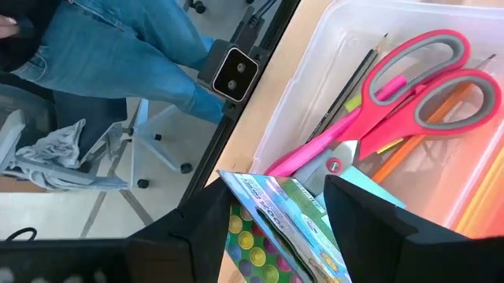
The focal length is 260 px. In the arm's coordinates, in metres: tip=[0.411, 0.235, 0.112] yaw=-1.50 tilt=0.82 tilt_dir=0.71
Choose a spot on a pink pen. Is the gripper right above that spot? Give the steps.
Pink pen: at (316, 153)
Going straight down, the gripper lands at: (346, 197)
Offset right in the image ≈ -0.014 m
Offset up in the image ≈ 0.032 m
Image right, in the arm's axes = (cos(yaw), sin(yaw)) = (cos(-1.50), sin(-1.50)) = (0.071, -0.997)
Image up, in the arm's axes = (-sin(yaw), cos(yaw)) = (0.997, 0.071)
Move = offset right × image right + offset up × image up = -0.014 × (0.071, -0.997) + 0.032 × (0.997, 0.071) = (0.031, 0.016) m
Target = tip + move = (0.411, 0.235) + (0.031, 0.016) = (0.442, 0.251) m
Length of the move = √(0.031² + 0.016²) = 0.035 m
Lined up (within 0.02 m)? 0.035 ≥ 0.02, so no
